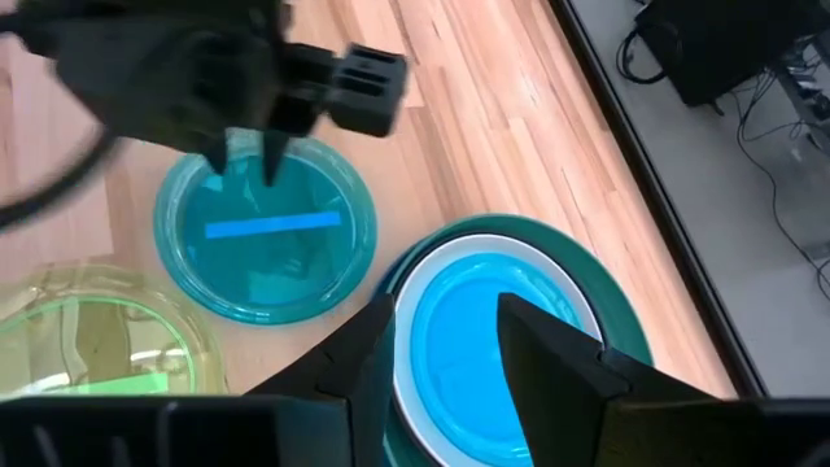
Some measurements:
Input: wrist camera vertical offset from the gripper axis to the green plates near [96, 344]
Output: Down 0.094 metres
Input: wrist camera vertical offset from the gripper axis to the white plate near [409, 376]
Output: Down 0.131 metres
Input: how far do the fingers have to go forward to get to the small translucent cyan plate near [266, 240]
Output: 0.196 metres
Input: How far is the green plates beyond where the jaws currently end, along the gripper axis?
Output: 0.116 metres
Input: find the forward offset of the large teal plate near [590, 292] from the fingertips along the approach axis
Output: 0.227 metres
Input: Align with the large teal plate near [590, 292]: left or right?
Output: Right
Input: How far is the white plate near [409, 376] from me, looking through this camera?
Output: 0.279 metres
